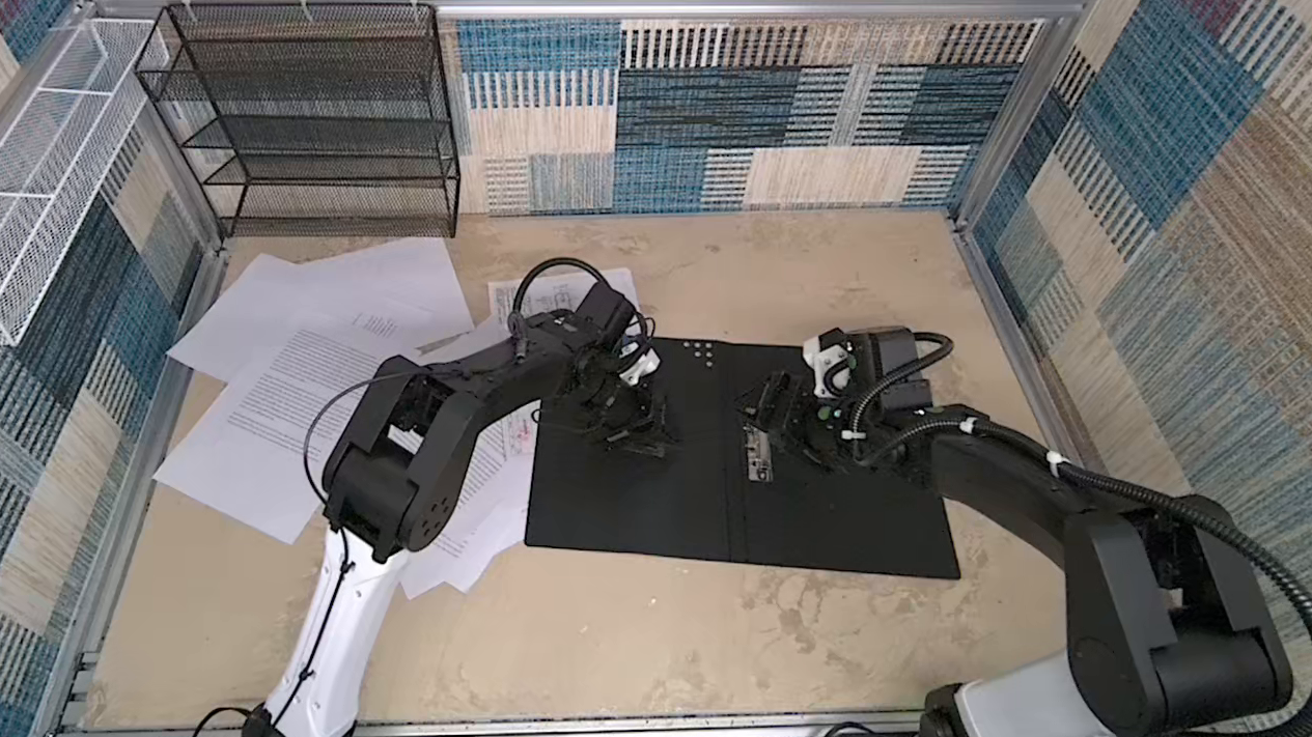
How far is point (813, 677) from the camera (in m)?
0.814
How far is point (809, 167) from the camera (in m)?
1.214
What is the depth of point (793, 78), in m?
1.094
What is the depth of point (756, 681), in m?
0.811
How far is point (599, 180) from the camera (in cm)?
122.2
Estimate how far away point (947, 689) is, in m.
0.675
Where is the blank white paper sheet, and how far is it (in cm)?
(271, 293), 115.9 cm
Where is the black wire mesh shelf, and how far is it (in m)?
(296, 119), 1.127 m
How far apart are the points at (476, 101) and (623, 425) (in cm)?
51.2
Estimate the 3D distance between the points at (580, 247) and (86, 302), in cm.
66.1
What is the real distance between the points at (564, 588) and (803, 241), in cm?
64.5
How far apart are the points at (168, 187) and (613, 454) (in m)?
0.758
